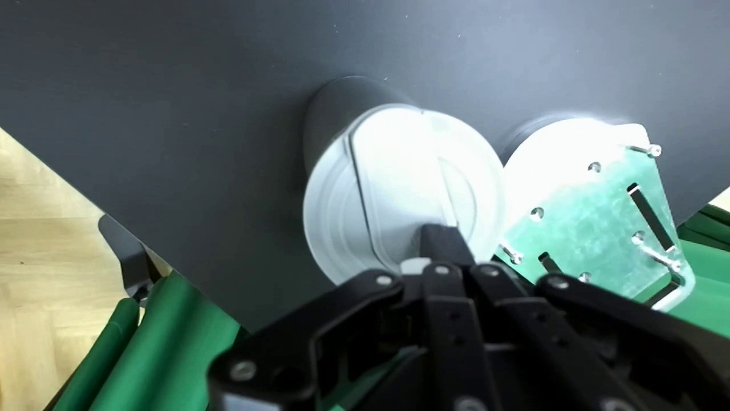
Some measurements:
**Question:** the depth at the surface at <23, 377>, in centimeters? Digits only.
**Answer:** 126.8

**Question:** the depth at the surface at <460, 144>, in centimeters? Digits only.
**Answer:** 17.1

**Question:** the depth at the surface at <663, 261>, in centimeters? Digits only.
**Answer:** 46.0

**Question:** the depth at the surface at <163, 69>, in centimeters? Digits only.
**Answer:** 36.3

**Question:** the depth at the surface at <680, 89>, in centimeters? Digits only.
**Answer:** 42.2

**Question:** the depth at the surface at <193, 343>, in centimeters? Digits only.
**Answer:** 63.9

